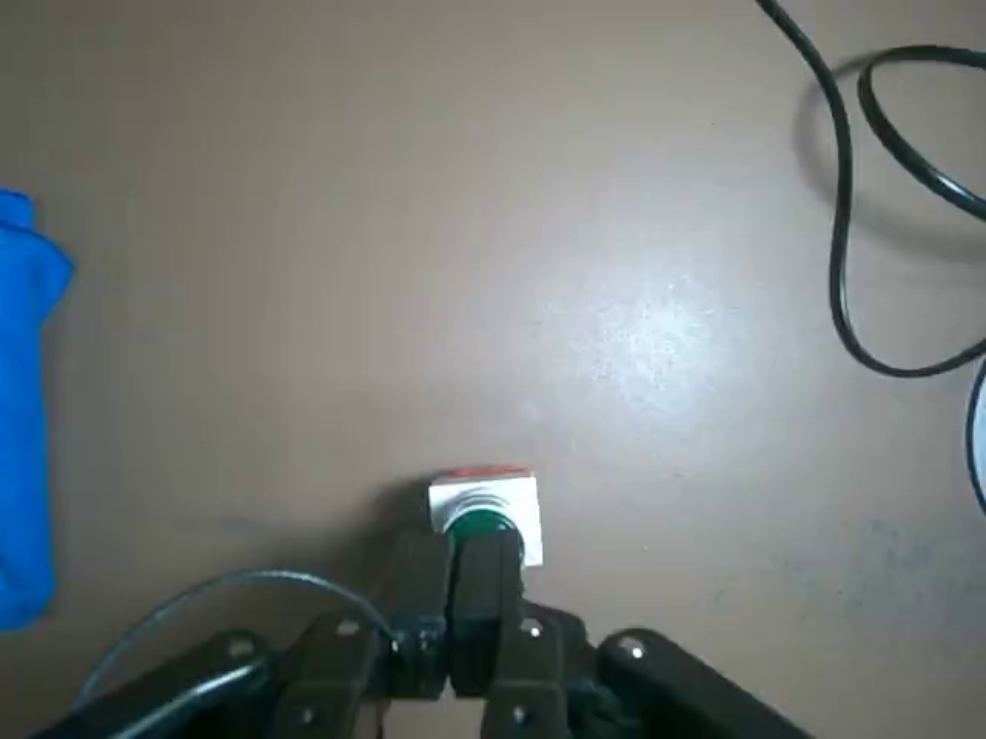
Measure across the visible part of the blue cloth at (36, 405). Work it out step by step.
Physical span ≈ 15.2 cm
Opposite edges: (36, 234), (36, 616)
Apparent span = 616 − 234 = 382 px
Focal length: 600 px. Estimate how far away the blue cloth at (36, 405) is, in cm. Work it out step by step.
Distance = focal length × physical span ÷ apparent span = 600 × 15.2 ÷ 382 = 23.9 cm
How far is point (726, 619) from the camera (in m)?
0.248
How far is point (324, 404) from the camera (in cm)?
24.6
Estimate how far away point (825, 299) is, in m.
0.245
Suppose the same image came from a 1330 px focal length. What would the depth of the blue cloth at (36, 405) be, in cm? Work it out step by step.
Distance = focal length × physical span ÷ apparent span = 1330 × 15.2 ÷ 382 = 52.9 cm
